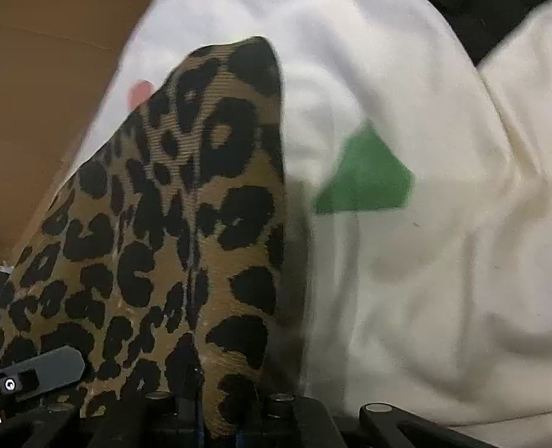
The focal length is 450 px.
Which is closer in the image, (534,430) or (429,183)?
(534,430)

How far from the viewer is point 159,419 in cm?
9.2

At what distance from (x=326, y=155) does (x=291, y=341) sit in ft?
0.27

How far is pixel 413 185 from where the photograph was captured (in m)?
0.15

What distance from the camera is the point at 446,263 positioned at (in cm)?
14.0

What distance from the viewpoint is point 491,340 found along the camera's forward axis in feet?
0.40

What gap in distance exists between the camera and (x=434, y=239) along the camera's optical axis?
14.6 cm

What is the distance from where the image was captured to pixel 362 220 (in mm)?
172

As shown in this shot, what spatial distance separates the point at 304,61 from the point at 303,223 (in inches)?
3.28

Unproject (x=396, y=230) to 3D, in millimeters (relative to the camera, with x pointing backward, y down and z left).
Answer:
(-159, 2, -44)

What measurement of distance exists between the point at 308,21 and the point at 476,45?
97 millimetres

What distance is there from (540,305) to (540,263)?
0.041 ft

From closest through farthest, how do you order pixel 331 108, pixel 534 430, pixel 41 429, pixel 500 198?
1. pixel 41 429
2. pixel 534 430
3. pixel 500 198
4. pixel 331 108

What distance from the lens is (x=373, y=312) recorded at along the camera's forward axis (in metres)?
0.16

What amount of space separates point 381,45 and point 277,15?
0.09 metres

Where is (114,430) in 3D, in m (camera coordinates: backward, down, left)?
(-0.076, 0.039, 0.031)

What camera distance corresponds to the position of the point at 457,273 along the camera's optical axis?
0.445 ft

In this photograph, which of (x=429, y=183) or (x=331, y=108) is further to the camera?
(x=331, y=108)

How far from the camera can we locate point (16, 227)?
707 mm

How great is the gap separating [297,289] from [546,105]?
0.12 metres

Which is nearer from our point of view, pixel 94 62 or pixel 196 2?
pixel 196 2

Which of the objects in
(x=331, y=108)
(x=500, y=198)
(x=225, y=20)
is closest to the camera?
(x=500, y=198)

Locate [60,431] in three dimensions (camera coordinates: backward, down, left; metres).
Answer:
(-0.071, 0.039, 0.040)
